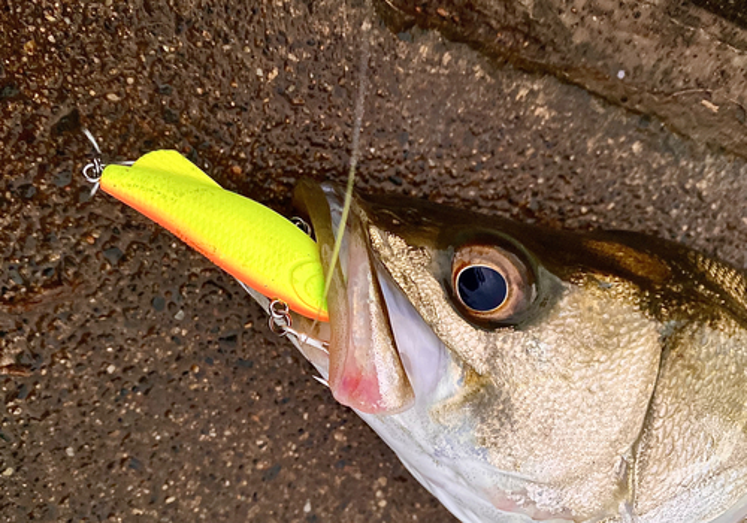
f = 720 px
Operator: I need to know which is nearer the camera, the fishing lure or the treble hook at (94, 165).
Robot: the fishing lure
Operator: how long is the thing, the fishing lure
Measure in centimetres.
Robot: about 8.1 centimeters
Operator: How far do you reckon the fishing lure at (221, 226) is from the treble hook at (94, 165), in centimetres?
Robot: about 6.3 centimeters
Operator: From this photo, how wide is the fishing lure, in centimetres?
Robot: about 1.9 centimeters
